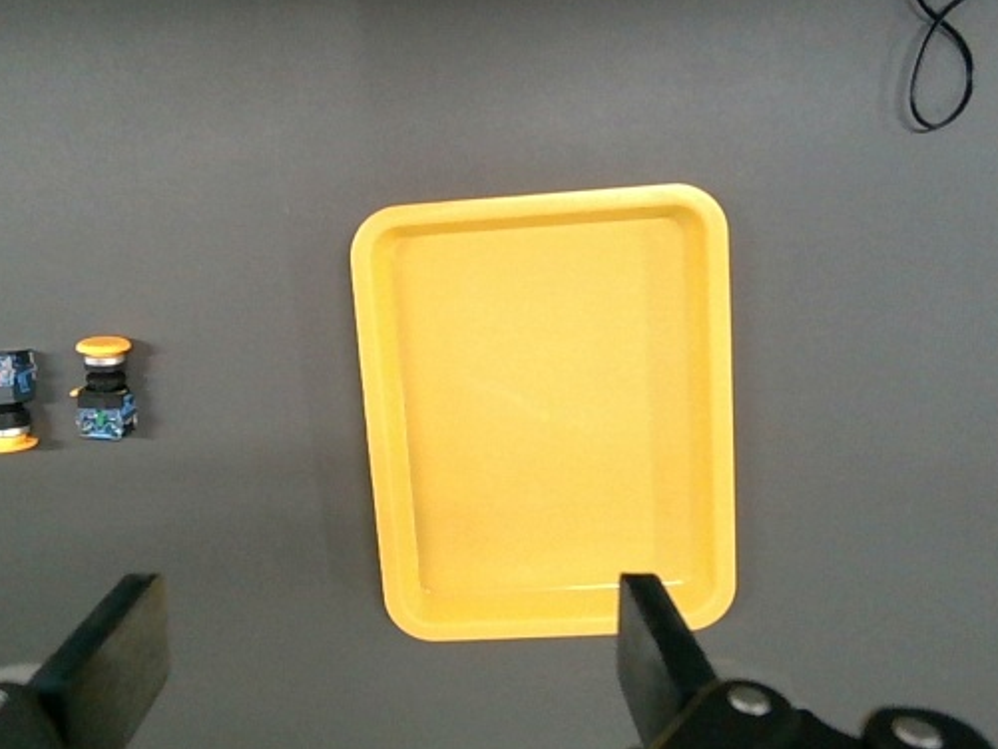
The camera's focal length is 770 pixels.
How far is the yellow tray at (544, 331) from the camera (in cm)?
58.4
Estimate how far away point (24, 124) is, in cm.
59.0
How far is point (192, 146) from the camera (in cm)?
58.2
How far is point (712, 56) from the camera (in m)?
0.542
